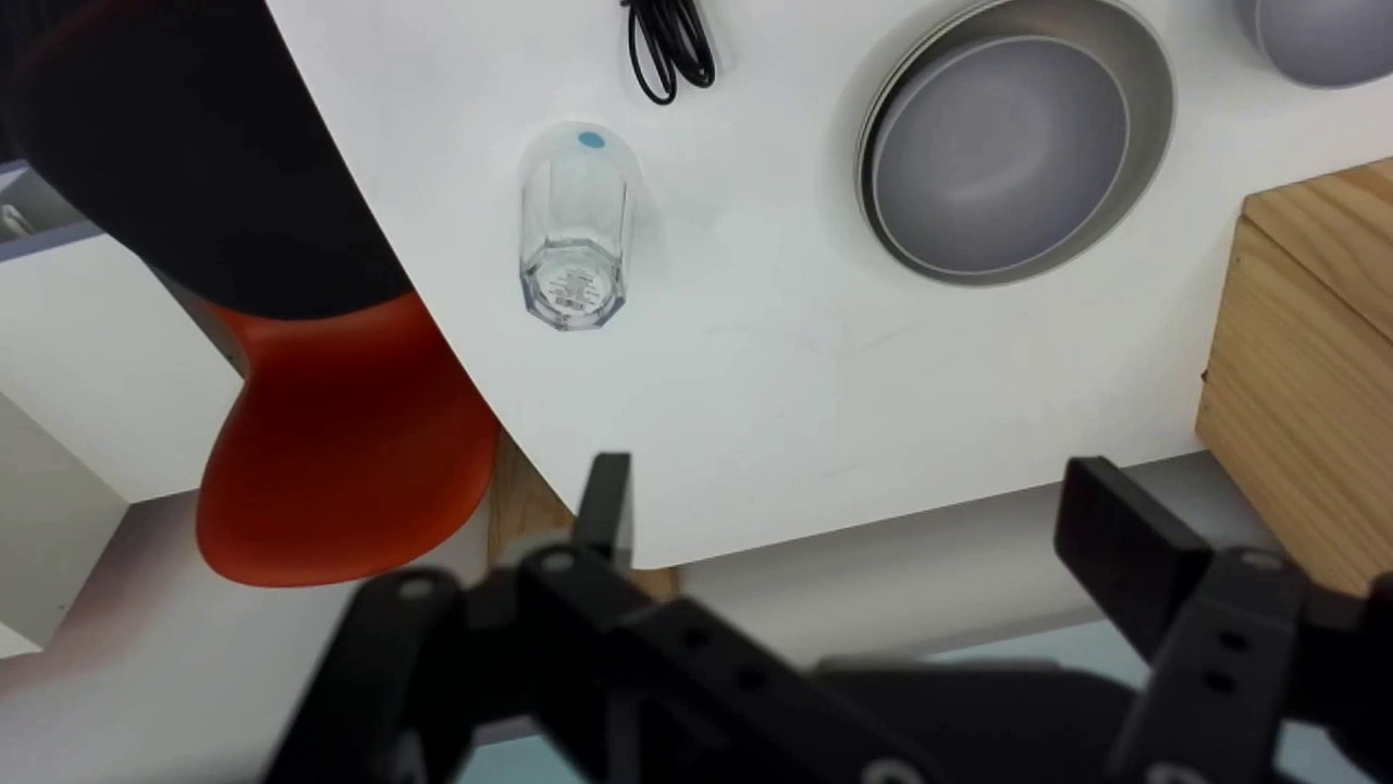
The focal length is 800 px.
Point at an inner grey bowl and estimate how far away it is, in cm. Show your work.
Location: (1042, 150)
Endpoints: (861, 142), (1167, 142)
Span in the image = 1167 - 861 = 306 px
True span: about 21.4 cm
Depth = focal length * true span / span in the image = 800 * 21.4 / 306 = 55.9 cm
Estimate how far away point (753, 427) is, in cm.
82.0
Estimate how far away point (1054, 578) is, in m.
0.907
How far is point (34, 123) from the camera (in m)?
0.853
